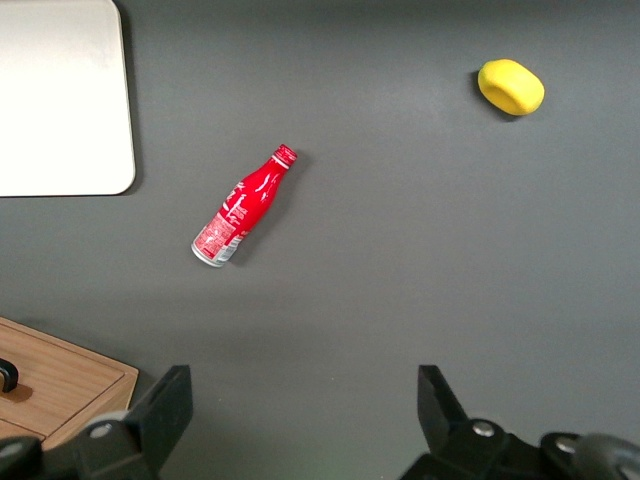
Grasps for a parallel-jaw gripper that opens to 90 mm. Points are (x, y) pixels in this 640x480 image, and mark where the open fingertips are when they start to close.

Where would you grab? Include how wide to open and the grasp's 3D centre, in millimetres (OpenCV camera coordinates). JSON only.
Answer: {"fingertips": [[228, 187], [269, 221]], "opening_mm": 72, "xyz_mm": [-104, -49, 529]}

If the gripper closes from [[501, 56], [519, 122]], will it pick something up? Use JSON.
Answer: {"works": true}

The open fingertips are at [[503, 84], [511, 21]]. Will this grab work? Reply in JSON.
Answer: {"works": false, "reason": "finger_hits_object"}

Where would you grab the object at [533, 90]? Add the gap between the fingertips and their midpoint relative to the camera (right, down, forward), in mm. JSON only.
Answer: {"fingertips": [[485, 108], [528, 66]], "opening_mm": 73, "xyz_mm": [237, -198, 497]}

